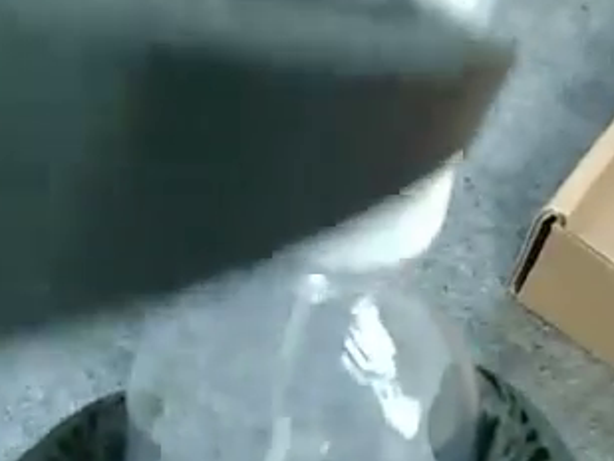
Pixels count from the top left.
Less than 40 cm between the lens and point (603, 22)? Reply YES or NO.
YES
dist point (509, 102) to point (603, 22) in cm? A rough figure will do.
5
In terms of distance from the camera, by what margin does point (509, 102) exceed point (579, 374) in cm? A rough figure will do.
4
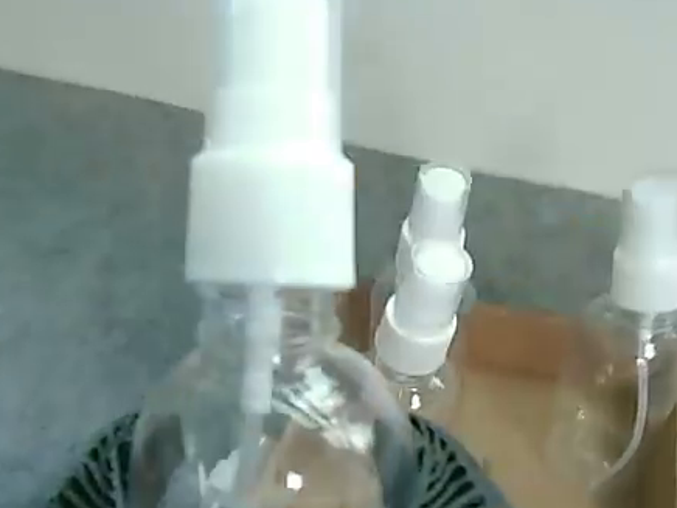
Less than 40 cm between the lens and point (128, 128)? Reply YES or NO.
NO
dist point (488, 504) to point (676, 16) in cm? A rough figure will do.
31
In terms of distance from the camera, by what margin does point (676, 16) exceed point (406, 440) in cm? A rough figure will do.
22
